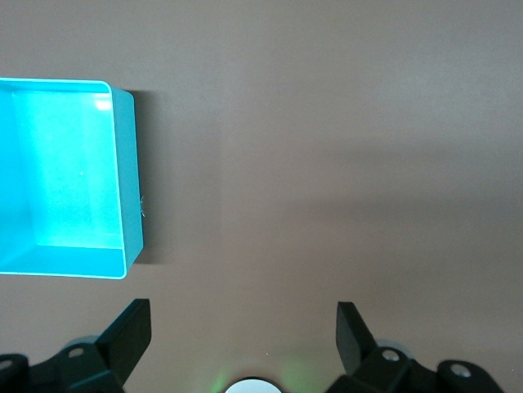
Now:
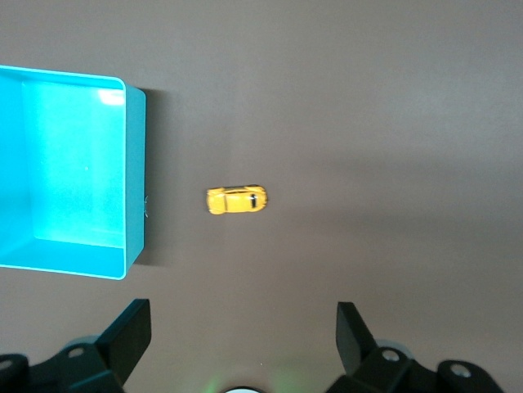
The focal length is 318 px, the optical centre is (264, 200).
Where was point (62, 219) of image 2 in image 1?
[62, 224]
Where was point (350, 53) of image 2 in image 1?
[331, 40]
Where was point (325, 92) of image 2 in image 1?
[310, 80]
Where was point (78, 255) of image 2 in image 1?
[79, 259]
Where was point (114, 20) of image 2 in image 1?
[96, 24]
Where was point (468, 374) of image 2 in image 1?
on the gripper
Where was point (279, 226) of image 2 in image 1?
[274, 217]
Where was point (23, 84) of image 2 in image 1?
[13, 95]
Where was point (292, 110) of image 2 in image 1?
[278, 100]
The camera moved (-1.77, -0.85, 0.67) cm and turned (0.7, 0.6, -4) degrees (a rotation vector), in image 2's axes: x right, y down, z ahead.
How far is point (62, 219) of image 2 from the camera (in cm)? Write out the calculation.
In image 1: (62, 224)
Lens distortion: small
Corrected for the turn = (62, 224) rotated by (-0.7, -0.6, 4) degrees = (56, 214)
Shift in x = 56 − 62 = -6 px, too small to triangulate
Depth by eye ≈ 61.2 cm
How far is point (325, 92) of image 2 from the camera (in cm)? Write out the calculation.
In image 1: (310, 80)
Lens distortion: small
Corrected for the turn = (310, 80) rotated by (-0.7, -0.6, 4) degrees = (314, 88)
Shift in x = 314 − 325 = -11 px
Pixels from centre = 314 − 264 = 50 px
Depth = (focal length × move right − pixels from centre × move ahead) ÷ shift = (318 × (-1.77) − 50 × 0.67) ÷ (-11) = (-562.86 − 33.5) ÷ (-11) = -596.36 ÷ (-11) = 54.2 cm
